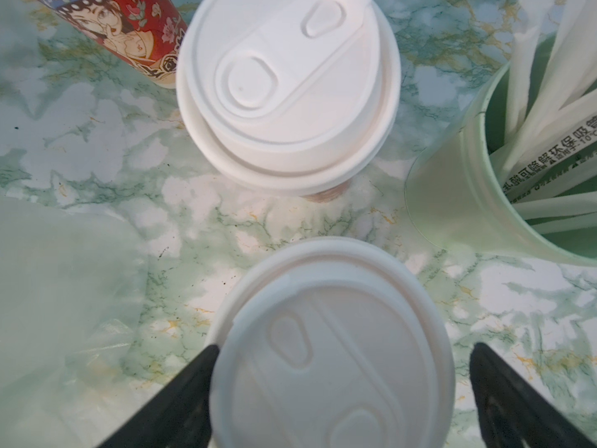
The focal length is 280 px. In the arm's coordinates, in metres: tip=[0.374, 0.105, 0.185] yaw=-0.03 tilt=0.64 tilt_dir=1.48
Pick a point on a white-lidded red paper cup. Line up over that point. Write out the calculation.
White-lidded red paper cup: at (329, 393)
Spot straight below the gripper: (340, 360)
Offset right in the picture ≈ -0.003 m
Offset up in the picture ≈ -0.005 m
Picture right, in the arm's axes = (cos(yaw), sin(yaw)) = (cos(-0.03), sin(-0.03)) = (1.000, -0.030)
Picture up, in the arm's axes = (-sin(yaw), cos(yaw)) = (0.030, 1.000)
Move = offset right × picture right + offset up × picture up = -0.003 × (1.000, -0.030) + (-0.005) × (0.030, 1.000) = (-0.003, -0.005) m
Goal = tip + move = (0.374, 0.105) + (-0.003, -0.005) = (0.371, 0.100) m
Distance to move = √((-0.003)² + (-0.005)²) = 0.006 m
Already lined up (within 0.02 m)? 0.006 < 0.02, so yes
